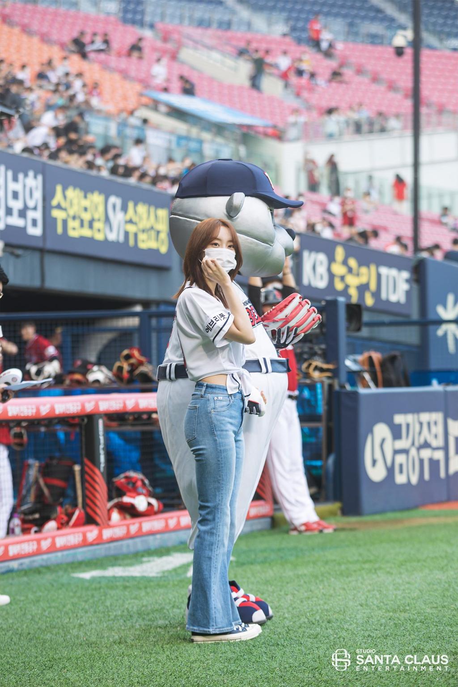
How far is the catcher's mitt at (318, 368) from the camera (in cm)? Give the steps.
Opposite edges: (301, 366), (333, 375)
Actual size: about 25.9 cm
Apparent size = sqrt((333 - 301)^2 + (375 - 366)^2) = 33 px
Focal length: about 1860 px
Depth = focal length * actual size / apparent size = 1860 * 25.9 / 33 = 1459.8 cm
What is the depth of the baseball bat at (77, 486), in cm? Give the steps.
Opposite edges: (76, 464), (78, 507)
Actual size: about 28.3 cm
Apparent size = sqrt((78 - 76)^2 + (507 - 464)^2) = 43 px
Depth = focal length * actual size / apparent size = 1860 * 28.3 / 43 = 1224.1 cm
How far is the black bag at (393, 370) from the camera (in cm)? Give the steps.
Opposite edges: (395, 353), (395, 387)
Actual size: about 34.1 cm
Apparent size = 387 - 353 = 34 px
Depth = focal length * actual size / apparent size = 1860 * 34.1 / 34 = 1865.5 cm
